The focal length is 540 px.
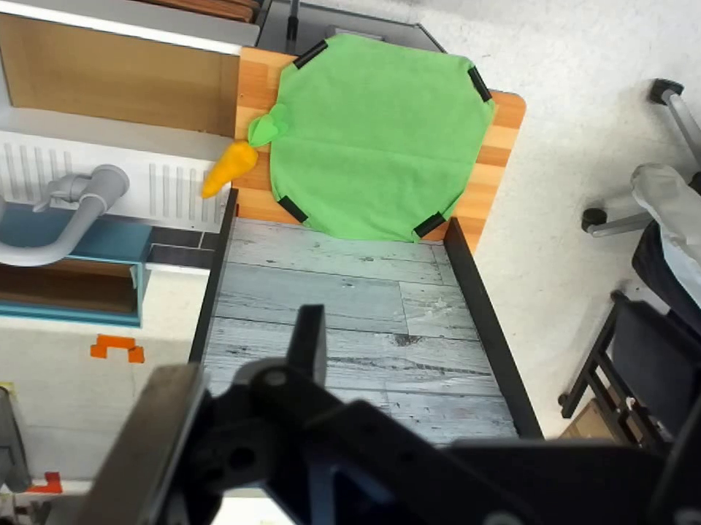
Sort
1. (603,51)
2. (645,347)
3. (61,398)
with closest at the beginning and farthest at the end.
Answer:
(645,347) → (603,51) → (61,398)

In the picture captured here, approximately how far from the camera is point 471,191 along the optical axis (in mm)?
823

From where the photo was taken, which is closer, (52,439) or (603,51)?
(603,51)

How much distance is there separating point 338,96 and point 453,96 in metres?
0.157

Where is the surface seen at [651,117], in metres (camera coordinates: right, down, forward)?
(0.760, -0.366, 1.309)

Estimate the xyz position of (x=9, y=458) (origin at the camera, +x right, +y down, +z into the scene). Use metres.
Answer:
(-1.197, 0.691, 1.965)

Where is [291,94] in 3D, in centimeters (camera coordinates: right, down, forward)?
(-7.9, -22.9, 73.4)

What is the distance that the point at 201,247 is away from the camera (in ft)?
2.710

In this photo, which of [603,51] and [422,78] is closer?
[422,78]

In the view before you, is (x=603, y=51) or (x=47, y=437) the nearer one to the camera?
(x=603, y=51)

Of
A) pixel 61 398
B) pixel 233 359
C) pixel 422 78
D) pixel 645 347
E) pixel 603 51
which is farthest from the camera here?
pixel 61 398

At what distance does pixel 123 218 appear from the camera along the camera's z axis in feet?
2.680

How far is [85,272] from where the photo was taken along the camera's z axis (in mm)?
758

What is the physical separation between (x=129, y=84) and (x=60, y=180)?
0.173m

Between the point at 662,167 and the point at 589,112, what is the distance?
1.106 feet

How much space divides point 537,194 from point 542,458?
143.6 cm

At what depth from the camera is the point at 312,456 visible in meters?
0.093

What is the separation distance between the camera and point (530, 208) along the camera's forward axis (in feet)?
4.760

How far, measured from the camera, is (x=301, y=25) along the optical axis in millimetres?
911

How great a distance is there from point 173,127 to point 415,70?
15.18 inches

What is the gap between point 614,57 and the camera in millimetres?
1232

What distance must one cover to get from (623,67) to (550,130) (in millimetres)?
215

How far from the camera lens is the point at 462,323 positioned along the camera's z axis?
2.292 ft
